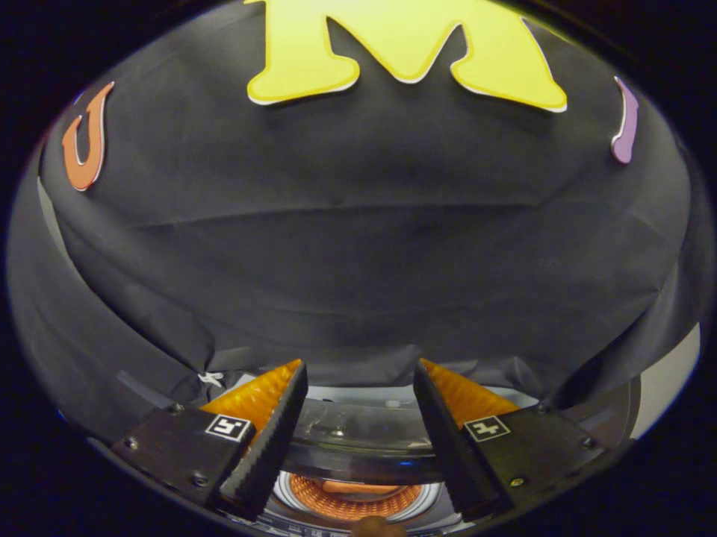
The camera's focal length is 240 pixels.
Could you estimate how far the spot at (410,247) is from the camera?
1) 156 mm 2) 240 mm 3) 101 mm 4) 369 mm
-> 4) 369 mm
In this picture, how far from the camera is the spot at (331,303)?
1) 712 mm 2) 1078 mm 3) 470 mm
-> 3) 470 mm
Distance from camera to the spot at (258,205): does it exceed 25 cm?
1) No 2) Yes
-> 2) Yes
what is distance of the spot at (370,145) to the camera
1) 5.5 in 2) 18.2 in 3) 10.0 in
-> 3) 10.0 in
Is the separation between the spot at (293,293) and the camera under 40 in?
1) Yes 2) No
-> 1) Yes
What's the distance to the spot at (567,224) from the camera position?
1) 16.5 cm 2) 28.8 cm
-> 2) 28.8 cm
